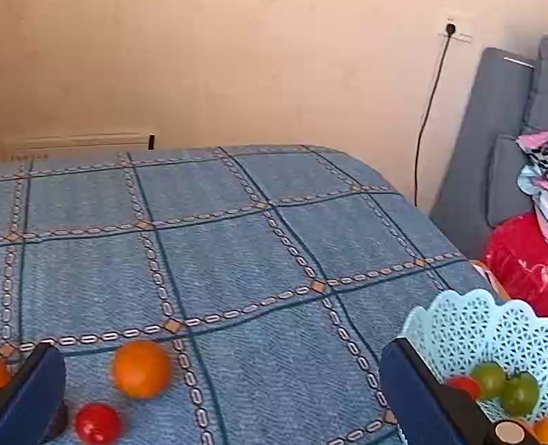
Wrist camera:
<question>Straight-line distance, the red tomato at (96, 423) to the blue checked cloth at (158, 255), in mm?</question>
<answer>Approximately 176 mm.</answer>
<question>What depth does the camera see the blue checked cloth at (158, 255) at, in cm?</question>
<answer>Its depth is about 36.3 cm.</answer>
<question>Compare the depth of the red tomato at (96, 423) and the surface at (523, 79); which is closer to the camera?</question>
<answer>It's the red tomato at (96, 423).</answer>
